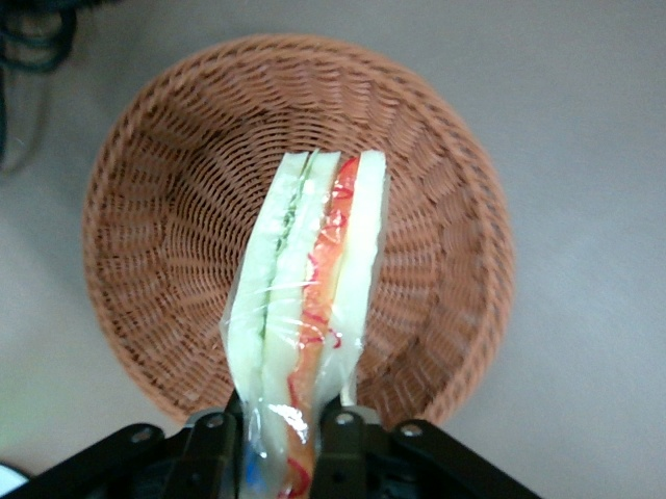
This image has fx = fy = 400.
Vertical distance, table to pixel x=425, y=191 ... 1.7 cm
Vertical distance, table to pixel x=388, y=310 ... 1.6 cm
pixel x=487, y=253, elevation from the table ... 6.0 cm
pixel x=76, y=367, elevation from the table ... 0.0 cm
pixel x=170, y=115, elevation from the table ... 4.3 cm
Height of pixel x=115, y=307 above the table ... 4.9 cm
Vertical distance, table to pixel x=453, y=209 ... 3.1 cm
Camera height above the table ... 30.2 cm
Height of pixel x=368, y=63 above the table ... 5.4 cm
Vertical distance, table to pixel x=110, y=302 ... 5.1 cm
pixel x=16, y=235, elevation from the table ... 0.0 cm
